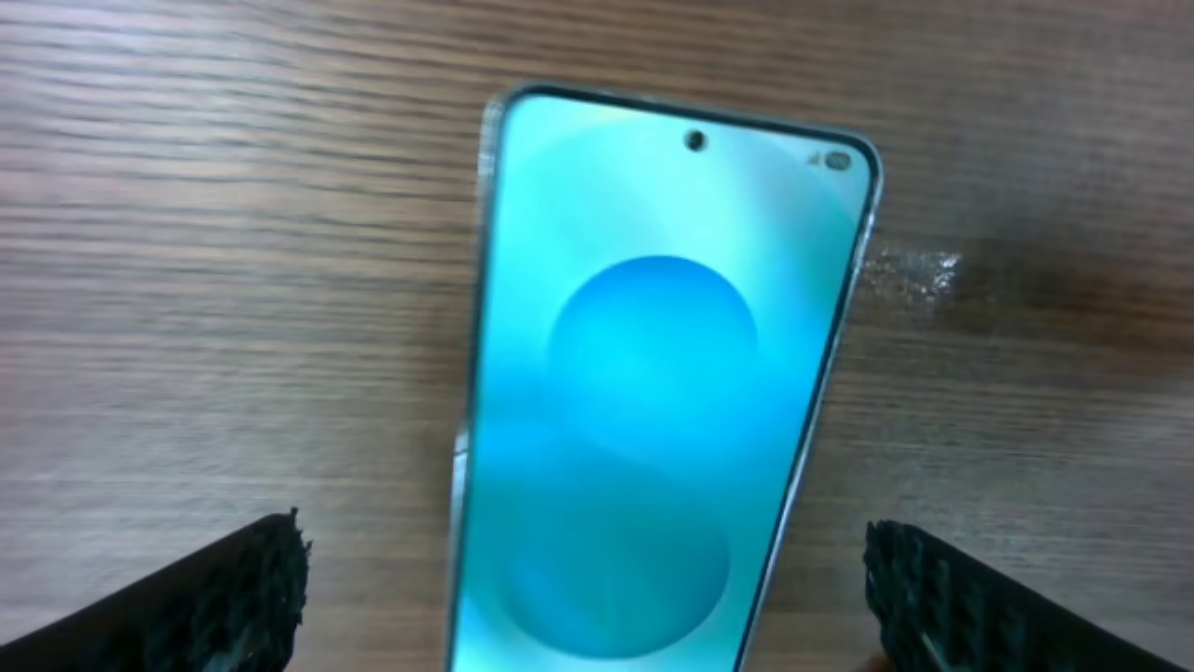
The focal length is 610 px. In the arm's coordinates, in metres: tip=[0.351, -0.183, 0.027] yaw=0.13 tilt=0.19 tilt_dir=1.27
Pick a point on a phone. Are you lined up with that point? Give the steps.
Phone: pixel (653, 374)
Going straight down, the gripper lands at: (582, 469)
Gap right in the image ~ 0.014 m
Gap up in the image ~ 0.020 m
Image right, in the arm's axes = (cos(yaw), sin(yaw)) = (cos(0.13), sin(0.13)) = (0.992, 0.130)
Image up, in the arm's axes = (-sin(yaw), cos(yaw)) = (-0.130, 0.992)
Move = gap right * image right + gap up * image up = 0.014 * (0.992, 0.130) + 0.020 * (-0.130, 0.992) = (0.011, 0.022) m
New position = tip + move = (0.351, -0.183) + (0.011, 0.022) = (0.362, -0.161) m
Length of the move = sqrt(0.011**2 + 0.022**2) = 0.025 m
Lined up (within 0.02 m)? 0.025 >= 0.02, so no
